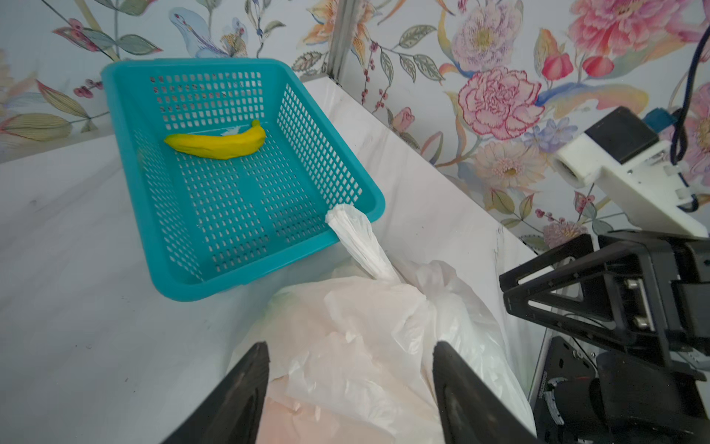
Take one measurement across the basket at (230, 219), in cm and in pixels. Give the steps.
Actual span: about 25.9 cm
Opposite edges: (128, 188), (338, 134)
Span in pixels = sqrt((338 - 128)^2 + (188 - 134)^2) = 217 px
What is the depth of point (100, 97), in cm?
40.3
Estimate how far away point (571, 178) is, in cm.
19.4
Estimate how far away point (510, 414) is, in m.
0.062
